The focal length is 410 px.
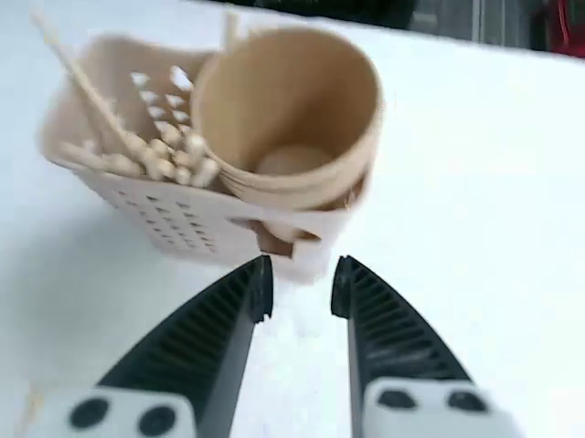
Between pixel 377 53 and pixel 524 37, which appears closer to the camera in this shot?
pixel 377 53

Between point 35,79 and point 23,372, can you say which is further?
point 35,79

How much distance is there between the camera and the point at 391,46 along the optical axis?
0.422 meters

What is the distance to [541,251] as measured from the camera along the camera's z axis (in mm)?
338

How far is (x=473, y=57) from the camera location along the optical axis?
41.9 centimetres

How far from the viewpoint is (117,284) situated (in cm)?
31.8

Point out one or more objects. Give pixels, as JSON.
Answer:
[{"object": "basket", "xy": [175, 220]}]

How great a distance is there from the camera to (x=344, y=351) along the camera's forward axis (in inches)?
11.95

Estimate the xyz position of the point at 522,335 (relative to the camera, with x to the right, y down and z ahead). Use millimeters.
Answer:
(166, 87, 311)

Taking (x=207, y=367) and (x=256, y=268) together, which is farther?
(x=256, y=268)

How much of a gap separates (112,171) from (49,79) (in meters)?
0.273

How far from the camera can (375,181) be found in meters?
0.360

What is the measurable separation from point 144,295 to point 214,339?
0.240m

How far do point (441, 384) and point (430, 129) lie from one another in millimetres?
336

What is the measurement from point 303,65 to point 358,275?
0.105 m

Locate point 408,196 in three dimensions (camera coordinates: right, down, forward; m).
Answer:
(0.092, -0.020, 0.355)

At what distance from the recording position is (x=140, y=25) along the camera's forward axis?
0.424m

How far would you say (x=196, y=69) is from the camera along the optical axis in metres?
0.212
